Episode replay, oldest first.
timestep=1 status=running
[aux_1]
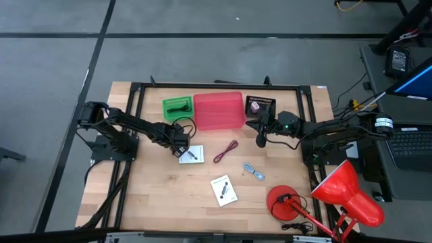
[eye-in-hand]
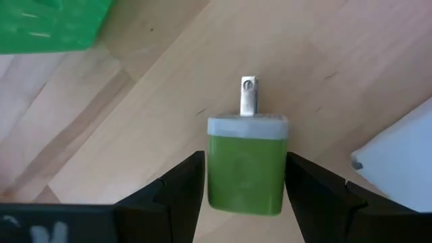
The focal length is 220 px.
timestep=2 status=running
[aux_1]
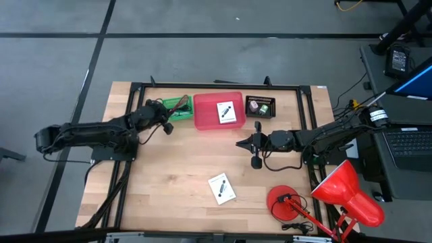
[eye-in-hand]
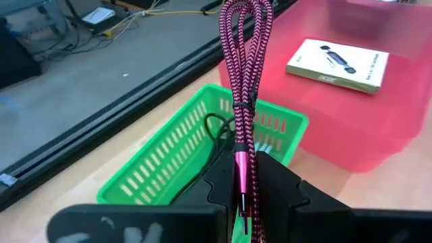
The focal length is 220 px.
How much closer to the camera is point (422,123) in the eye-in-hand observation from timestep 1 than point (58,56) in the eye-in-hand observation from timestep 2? 217.7 cm
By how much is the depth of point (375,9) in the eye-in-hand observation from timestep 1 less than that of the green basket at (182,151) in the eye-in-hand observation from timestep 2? 13.1 cm
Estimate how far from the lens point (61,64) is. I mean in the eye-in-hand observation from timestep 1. About 14.0 cm
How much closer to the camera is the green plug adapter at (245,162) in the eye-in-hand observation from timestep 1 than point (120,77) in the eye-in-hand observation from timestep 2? 177.0 cm
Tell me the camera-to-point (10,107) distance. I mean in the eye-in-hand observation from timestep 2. About 175.1 cm
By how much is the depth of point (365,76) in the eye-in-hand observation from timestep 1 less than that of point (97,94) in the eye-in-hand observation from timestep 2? 163.9 cm
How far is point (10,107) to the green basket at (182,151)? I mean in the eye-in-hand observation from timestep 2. About 224.4 cm
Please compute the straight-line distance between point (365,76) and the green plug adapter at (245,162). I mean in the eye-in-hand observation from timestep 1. About 7.2 cm
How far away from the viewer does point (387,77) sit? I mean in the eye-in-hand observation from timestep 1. About 10.0 cm
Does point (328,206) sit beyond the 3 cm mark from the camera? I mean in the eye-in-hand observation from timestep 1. Yep
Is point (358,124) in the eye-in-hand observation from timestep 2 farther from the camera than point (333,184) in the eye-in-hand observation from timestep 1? Yep
